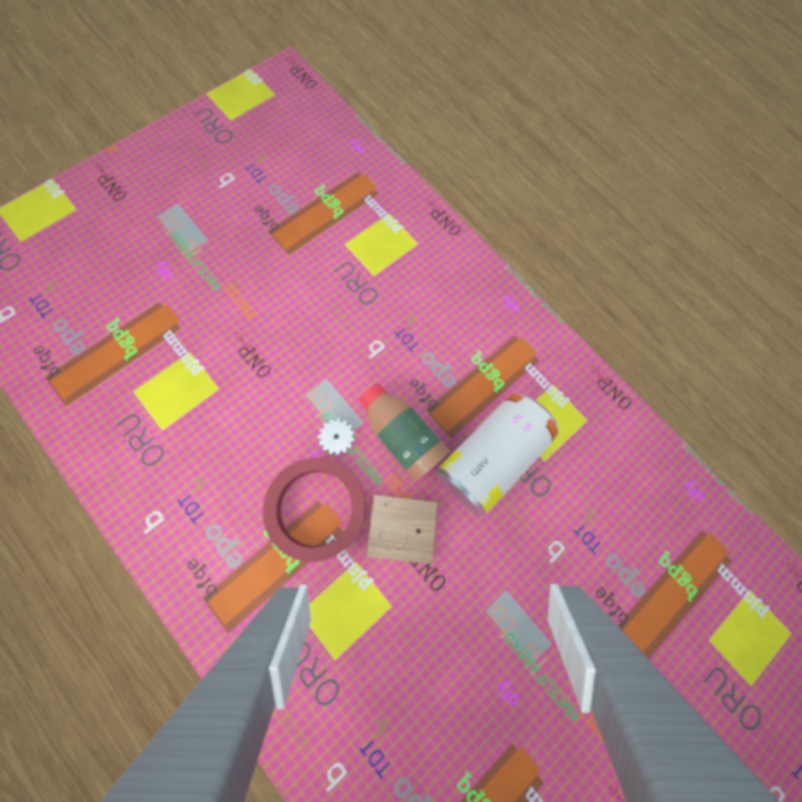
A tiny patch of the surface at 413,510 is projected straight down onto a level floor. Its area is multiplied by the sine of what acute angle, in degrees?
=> 90
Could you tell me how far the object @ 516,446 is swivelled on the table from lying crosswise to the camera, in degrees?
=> 45
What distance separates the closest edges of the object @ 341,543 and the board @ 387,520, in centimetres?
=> 0.7
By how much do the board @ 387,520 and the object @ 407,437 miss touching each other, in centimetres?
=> 1.8
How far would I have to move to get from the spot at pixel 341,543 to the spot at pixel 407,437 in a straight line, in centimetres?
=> 12.5
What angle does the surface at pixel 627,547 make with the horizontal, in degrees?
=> 0
